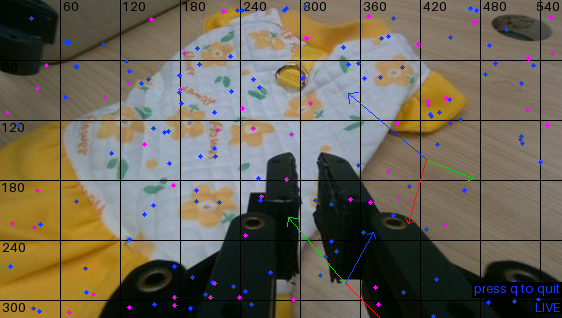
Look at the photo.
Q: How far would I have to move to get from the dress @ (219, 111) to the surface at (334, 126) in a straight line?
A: 0.081 meters
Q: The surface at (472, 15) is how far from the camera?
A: 0.295 meters
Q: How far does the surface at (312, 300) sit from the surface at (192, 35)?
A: 0.276 meters
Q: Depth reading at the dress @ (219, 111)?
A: 0.205 meters
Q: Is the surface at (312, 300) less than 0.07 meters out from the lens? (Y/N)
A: N
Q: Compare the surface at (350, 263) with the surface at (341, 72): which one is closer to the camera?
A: The surface at (350, 263)
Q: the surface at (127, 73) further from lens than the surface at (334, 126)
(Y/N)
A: Y
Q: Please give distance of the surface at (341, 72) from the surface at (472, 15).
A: 0.195 meters
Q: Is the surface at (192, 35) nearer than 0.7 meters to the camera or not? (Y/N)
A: Y
